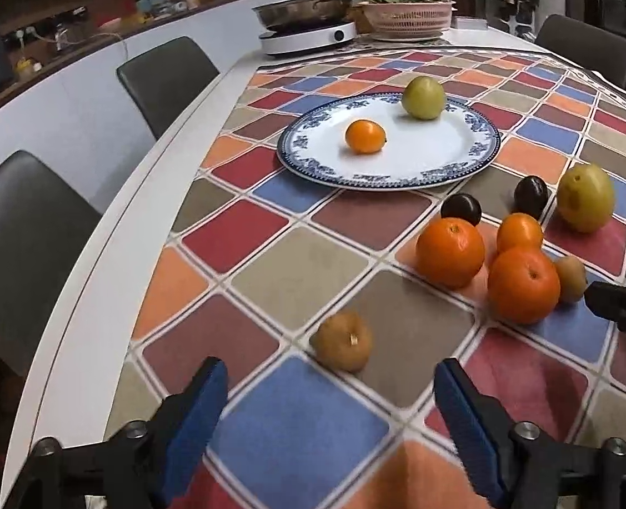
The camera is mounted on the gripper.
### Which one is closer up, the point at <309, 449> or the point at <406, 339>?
The point at <309, 449>.

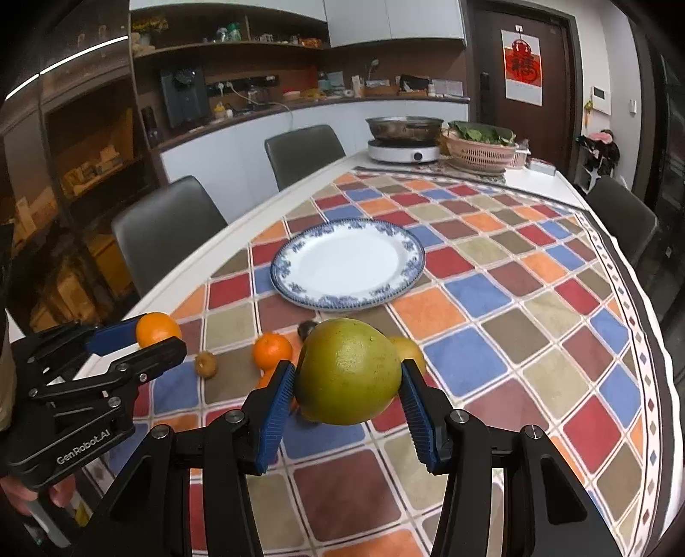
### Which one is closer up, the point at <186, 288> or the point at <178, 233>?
The point at <186, 288>.

